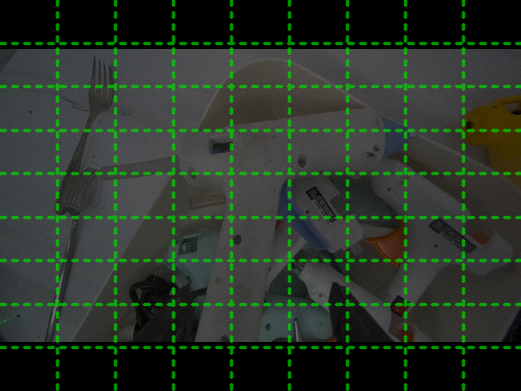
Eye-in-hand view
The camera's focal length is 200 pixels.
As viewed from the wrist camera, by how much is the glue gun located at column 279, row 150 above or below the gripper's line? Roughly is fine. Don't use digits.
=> up by fifty millimetres
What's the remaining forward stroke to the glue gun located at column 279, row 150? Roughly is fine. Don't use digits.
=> fifty-two millimetres
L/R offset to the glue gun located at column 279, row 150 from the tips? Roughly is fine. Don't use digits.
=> right by eight millimetres
